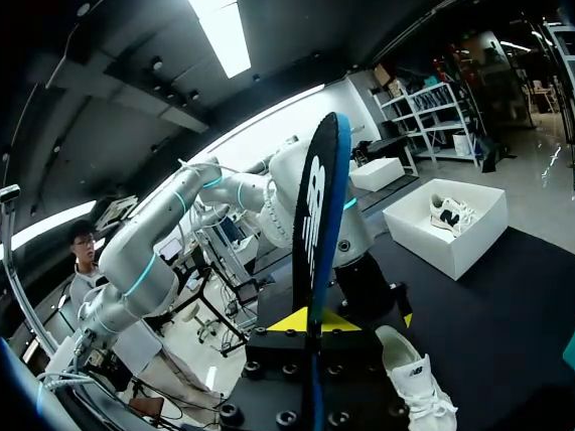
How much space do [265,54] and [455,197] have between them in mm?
4154

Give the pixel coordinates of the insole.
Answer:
[315, 214]

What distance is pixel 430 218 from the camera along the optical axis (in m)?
0.735

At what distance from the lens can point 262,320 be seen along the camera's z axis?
0.803 meters

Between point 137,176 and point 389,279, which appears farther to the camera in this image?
point 137,176

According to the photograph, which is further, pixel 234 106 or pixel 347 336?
pixel 234 106

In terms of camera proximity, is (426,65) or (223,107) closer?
(426,65)

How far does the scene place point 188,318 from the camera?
2.249m

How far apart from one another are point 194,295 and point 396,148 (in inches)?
139.75

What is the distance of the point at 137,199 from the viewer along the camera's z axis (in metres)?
4.086

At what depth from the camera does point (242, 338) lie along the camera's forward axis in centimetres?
178.1

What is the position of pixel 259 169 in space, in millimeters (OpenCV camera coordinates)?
(-215, -343, 1556)

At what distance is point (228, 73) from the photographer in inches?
74.17

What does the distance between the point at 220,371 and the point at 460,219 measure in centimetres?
229.3

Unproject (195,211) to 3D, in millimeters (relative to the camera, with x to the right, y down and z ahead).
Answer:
(-870, -44, 1874)

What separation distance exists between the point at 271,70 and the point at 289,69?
17.64 inches

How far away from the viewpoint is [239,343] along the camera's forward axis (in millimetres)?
1812

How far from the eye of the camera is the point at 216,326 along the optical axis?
8.126 feet
